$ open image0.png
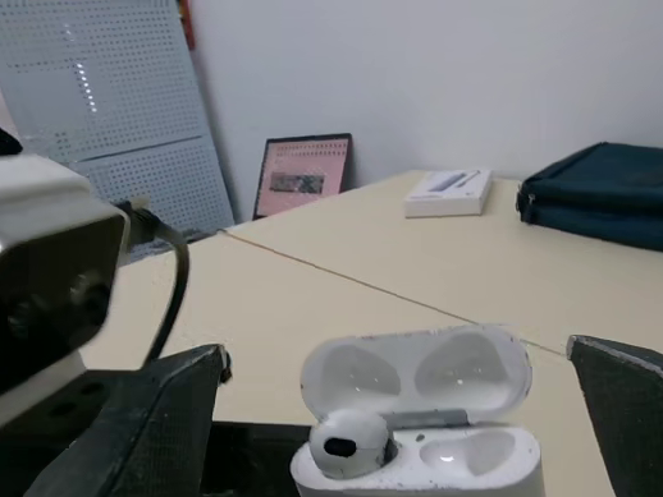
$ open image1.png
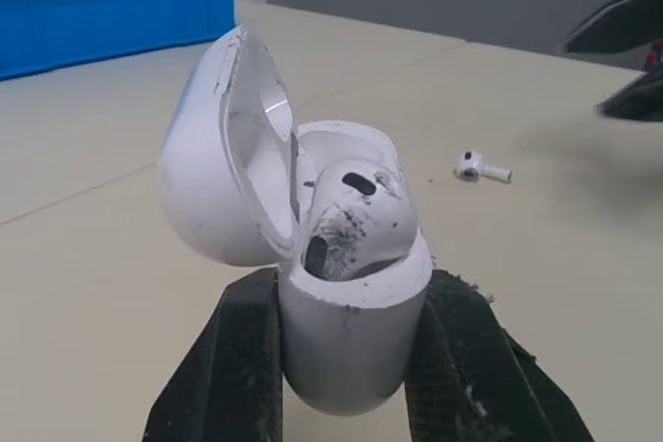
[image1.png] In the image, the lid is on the left.
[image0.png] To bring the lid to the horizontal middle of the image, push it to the left.
